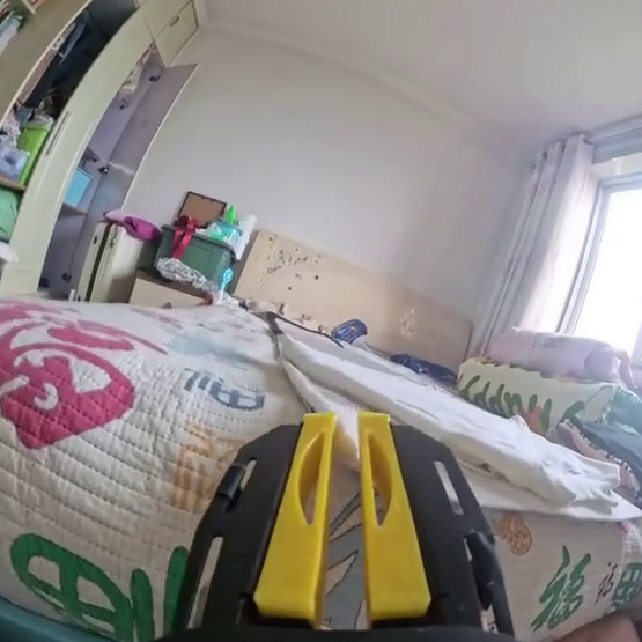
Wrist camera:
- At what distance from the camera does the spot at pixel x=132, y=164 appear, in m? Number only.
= 2.89
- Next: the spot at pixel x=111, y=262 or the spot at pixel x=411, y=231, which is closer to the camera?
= spot at pixel x=111, y=262
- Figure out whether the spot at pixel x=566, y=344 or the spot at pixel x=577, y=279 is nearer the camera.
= spot at pixel x=566, y=344
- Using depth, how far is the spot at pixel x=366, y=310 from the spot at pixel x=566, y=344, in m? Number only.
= 1.96
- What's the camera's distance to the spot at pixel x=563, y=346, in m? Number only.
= 1.58
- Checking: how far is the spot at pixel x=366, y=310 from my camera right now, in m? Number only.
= 3.27
